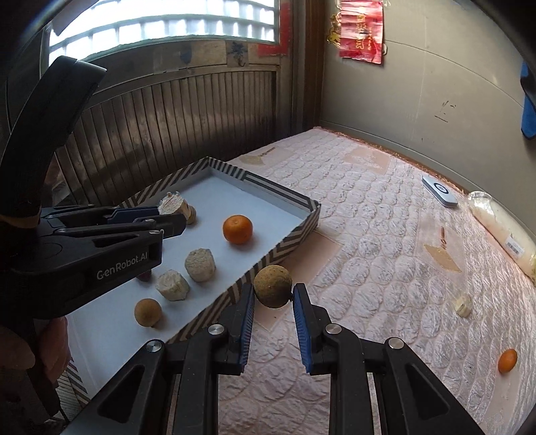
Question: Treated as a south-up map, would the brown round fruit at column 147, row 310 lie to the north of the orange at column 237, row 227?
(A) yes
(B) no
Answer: A

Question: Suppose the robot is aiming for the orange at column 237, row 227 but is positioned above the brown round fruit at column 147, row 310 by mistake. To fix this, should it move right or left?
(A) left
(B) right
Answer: B

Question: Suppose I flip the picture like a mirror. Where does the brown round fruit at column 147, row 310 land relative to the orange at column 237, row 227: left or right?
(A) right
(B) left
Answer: A

